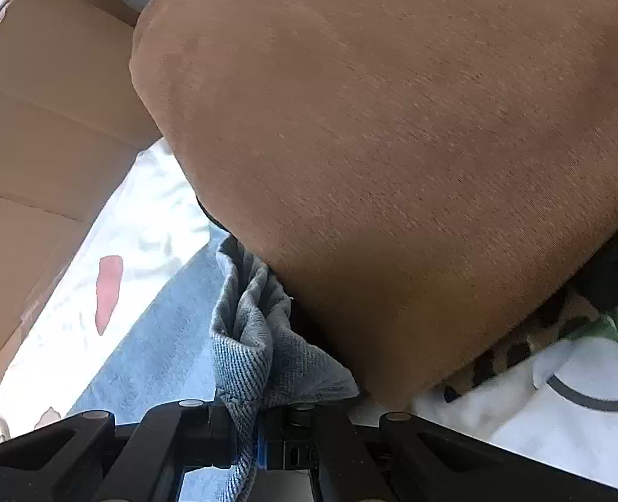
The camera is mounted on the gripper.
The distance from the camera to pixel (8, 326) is 0.517m.
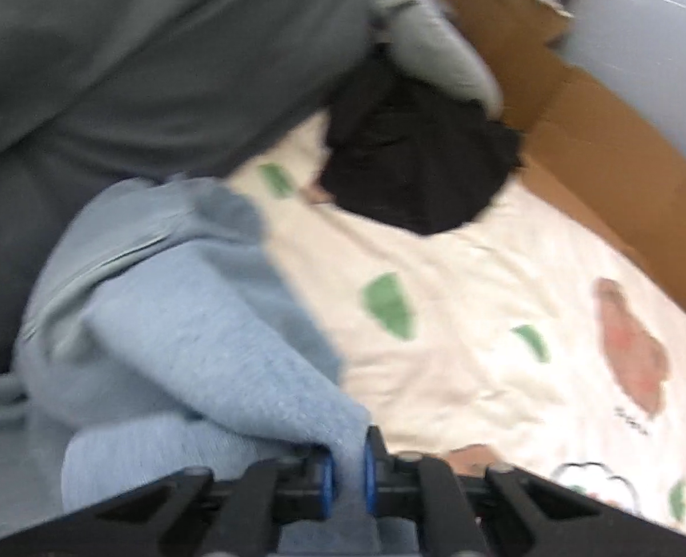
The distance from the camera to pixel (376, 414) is 0.393m.
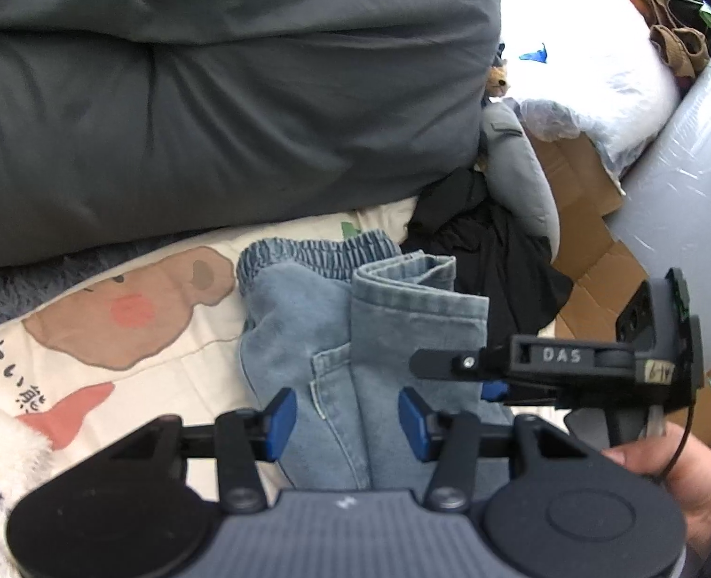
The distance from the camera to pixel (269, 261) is 0.266m.
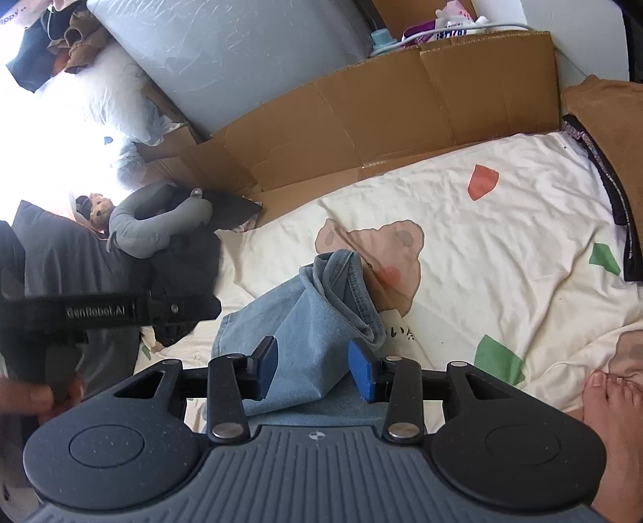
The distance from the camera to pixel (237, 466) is 0.044m.
